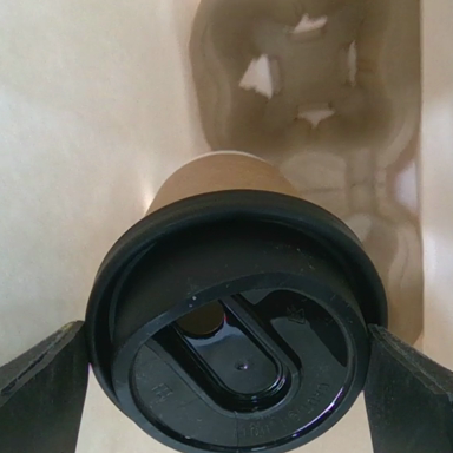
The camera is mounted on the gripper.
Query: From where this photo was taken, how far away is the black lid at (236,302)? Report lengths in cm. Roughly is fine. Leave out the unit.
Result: 12
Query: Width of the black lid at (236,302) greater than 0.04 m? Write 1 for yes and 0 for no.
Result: 1
